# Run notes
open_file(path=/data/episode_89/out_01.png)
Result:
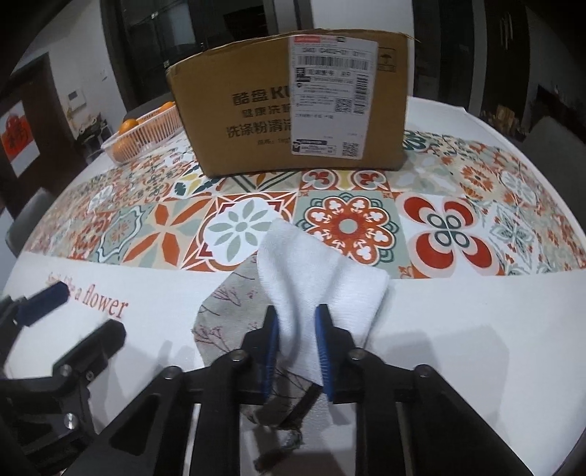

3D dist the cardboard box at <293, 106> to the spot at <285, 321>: 18.0 centimeters
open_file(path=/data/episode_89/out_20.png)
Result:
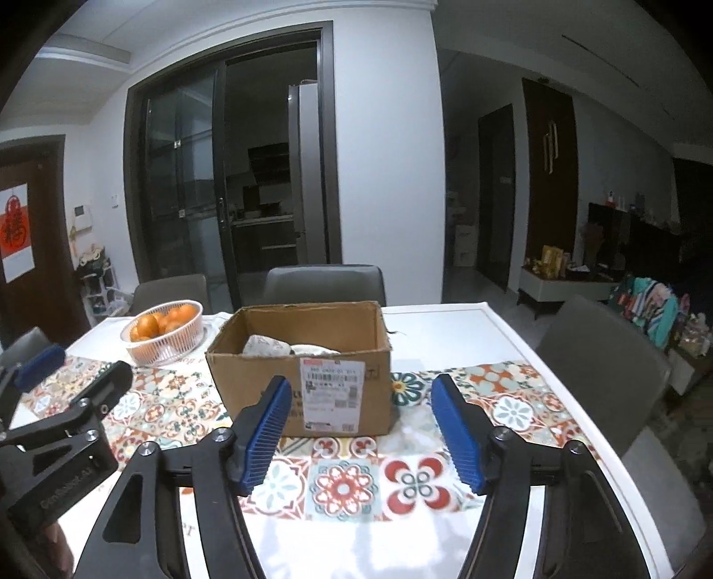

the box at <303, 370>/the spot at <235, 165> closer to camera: the box at <303, 370>
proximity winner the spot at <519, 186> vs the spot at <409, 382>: the spot at <409, 382>
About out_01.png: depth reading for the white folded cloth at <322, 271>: 12.9 centimeters
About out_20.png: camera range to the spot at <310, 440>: 35.9 centimeters
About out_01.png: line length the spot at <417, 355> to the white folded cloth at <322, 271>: 7.7 centimeters
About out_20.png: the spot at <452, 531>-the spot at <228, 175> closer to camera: the spot at <452, 531>
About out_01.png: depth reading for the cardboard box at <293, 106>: 17.6 centimeters
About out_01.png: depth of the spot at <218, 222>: 19.9 centimeters
